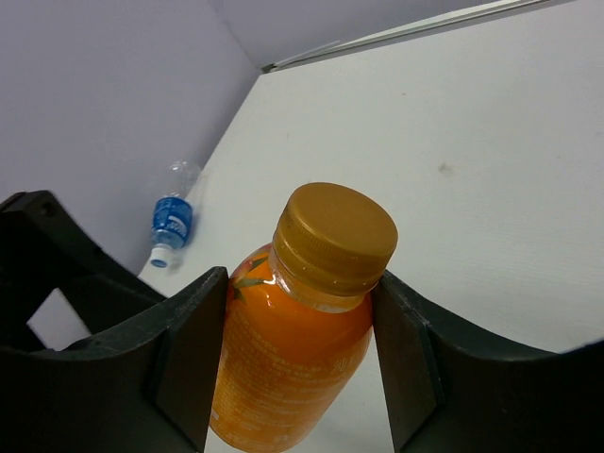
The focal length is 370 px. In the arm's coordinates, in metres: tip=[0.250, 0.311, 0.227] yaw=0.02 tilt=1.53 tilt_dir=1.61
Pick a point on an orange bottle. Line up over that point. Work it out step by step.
Orange bottle: pixel (296, 339)
Going straight down, the gripper lands at: (298, 277)
Error right in the image ≈ 0.005 m
Error up in the image ≈ -0.030 m
Image right, in the arm's axes = (cos(yaw), sin(yaw)) = (cos(0.02), sin(0.02)) = (1.000, 0.020)
Image up, in the arm's axes = (-sin(yaw), cos(yaw)) = (-0.020, 1.000)
Move = error right × image right + error up × image up = 0.005 × (1.000, 0.020) + (-0.030) × (-0.020, 1.000) = (0.006, -0.030) m
New position = tip + move = (0.250, 0.311) + (0.006, -0.030) = (0.256, 0.281) m
Distance to move = √(0.006² + (-0.030)²) = 0.031 m
Lined up to begin with (within 0.02 m)? 0.031 ≥ 0.02, so no
